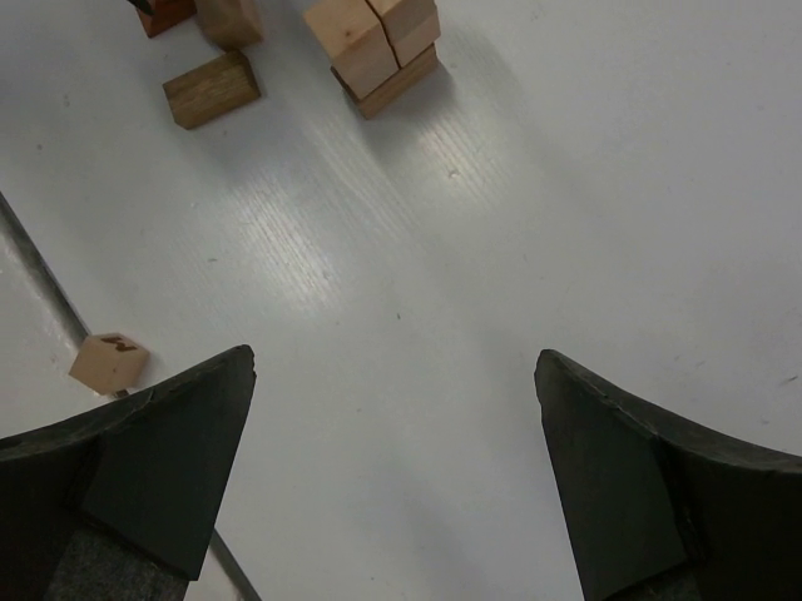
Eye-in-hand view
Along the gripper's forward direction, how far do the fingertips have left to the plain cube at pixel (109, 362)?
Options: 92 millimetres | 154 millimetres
92 millimetres
